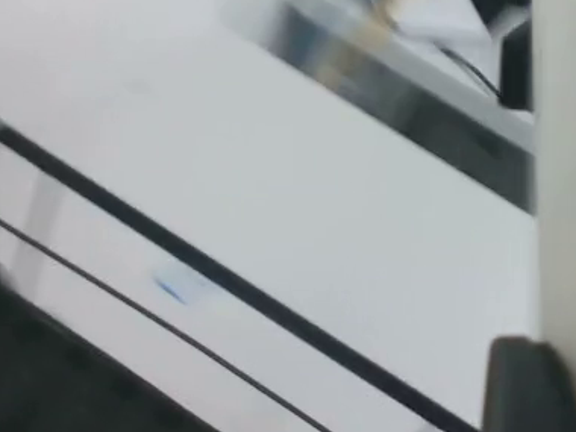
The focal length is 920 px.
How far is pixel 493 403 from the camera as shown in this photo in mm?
92

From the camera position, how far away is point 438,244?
0.89m

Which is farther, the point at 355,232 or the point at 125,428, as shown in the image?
the point at 355,232

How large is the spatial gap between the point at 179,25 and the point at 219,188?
0.475 ft

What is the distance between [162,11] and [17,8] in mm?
181

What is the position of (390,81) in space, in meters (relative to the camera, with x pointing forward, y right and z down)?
(1.276, 0.143, -0.190)

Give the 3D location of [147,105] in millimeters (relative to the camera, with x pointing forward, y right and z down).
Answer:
(866, -130, -103)

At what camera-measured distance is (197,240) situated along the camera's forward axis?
749mm

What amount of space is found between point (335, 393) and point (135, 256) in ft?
0.59

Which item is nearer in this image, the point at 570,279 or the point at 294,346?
the point at 570,279

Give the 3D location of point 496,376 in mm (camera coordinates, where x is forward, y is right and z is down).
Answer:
(98, 22, 17)

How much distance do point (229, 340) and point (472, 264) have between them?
0.987 feet

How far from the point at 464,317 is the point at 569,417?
2.418 feet

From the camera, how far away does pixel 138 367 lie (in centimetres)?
63.1

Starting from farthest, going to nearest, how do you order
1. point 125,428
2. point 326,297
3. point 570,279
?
point 326,297 → point 125,428 → point 570,279

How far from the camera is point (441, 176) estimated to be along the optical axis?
1.01 meters

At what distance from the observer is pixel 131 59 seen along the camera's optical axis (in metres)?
0.75

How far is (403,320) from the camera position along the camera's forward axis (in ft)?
2.53

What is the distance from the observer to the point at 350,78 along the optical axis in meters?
1.29

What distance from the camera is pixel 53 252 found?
65.6cm

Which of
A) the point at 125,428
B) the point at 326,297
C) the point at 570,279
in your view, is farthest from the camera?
the point at 326,297

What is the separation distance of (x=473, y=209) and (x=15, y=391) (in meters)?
0.58

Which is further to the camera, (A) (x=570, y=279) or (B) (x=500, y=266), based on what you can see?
(B) (x=500, y=266)
